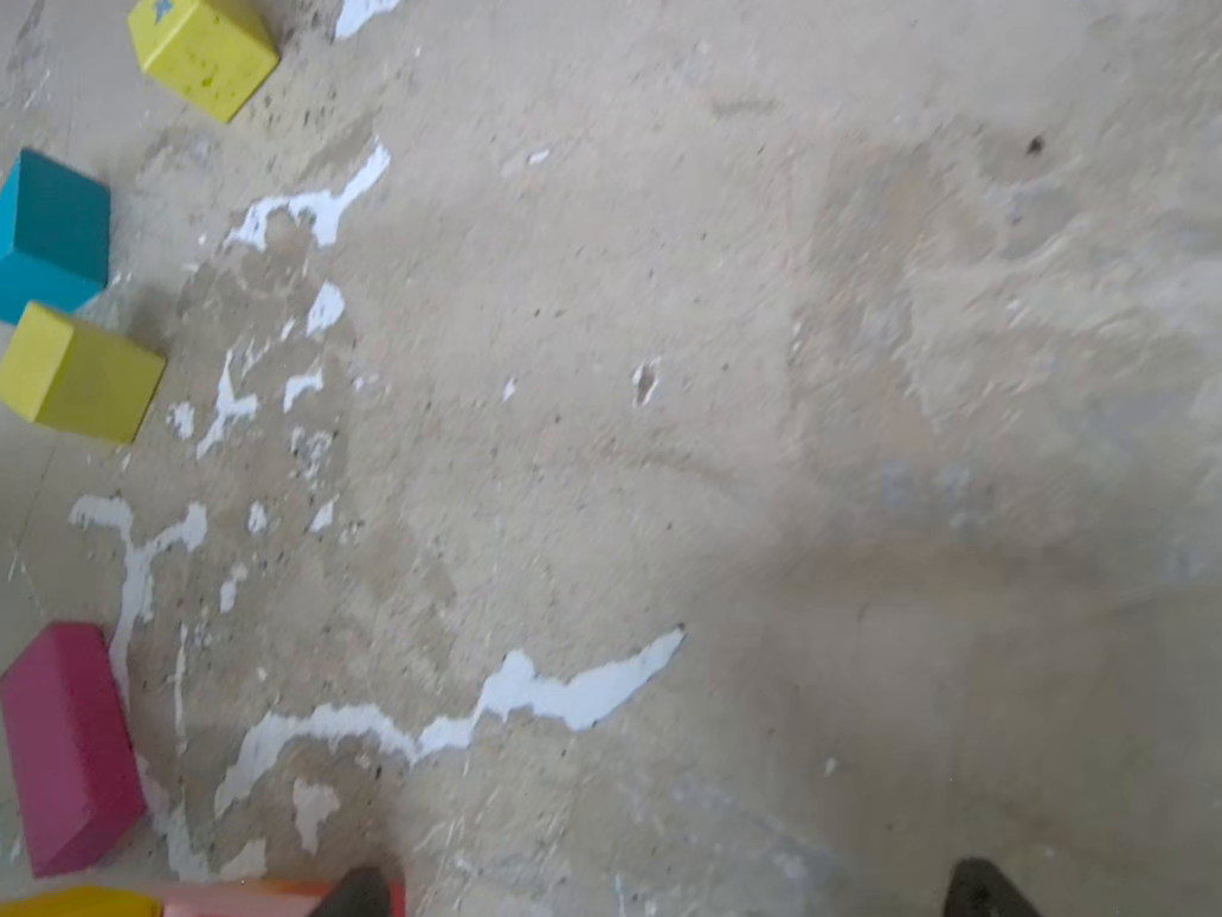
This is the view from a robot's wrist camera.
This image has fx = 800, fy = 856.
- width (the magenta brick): 0.034m
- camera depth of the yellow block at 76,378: 0.242m
